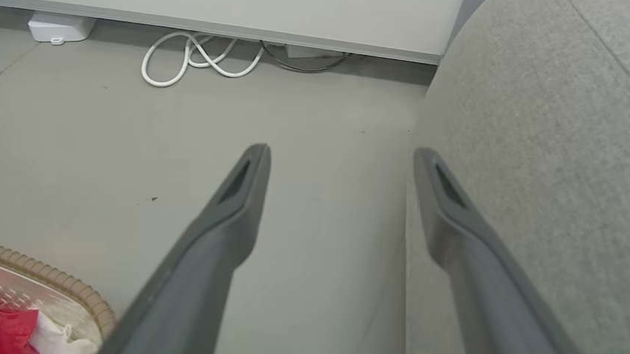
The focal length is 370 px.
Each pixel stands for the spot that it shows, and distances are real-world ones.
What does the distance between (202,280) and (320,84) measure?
597 millimetres

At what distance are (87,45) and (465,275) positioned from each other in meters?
0.787

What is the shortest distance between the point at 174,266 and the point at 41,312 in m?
0.309

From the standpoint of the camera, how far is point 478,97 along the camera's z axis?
215 mm

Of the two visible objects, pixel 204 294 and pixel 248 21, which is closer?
pixel 204 294

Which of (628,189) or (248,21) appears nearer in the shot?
(628,189)

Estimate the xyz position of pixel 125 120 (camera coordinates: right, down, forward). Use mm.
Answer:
(-283, -85, 557)

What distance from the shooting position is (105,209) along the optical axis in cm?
46.5

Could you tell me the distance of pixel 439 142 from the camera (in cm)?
26.7

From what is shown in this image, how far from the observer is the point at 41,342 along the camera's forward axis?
12.05 inches

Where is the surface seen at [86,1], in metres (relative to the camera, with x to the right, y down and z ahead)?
(-0.382, -0.293, 0.600)

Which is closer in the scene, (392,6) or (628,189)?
(628,189)

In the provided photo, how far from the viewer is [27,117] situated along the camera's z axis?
550 mm

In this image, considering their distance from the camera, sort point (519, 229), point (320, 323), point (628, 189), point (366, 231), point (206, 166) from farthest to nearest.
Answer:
point (206, 166), point (366, 231), point (320, 323), point (519, 229), point (628, 189)

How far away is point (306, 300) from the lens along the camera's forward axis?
0.412 metres

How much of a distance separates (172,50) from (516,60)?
24.94 inches

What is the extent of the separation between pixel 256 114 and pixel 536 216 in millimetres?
491

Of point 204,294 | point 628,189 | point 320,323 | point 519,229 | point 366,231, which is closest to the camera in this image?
point 204,294

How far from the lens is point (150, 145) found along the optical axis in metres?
0.533

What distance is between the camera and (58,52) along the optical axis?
2.130ft

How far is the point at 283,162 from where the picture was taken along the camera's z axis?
0.529 m

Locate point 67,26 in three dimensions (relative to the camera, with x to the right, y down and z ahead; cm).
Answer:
(-44.4, -27.0, 65.2)

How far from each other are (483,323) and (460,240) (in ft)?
0.054
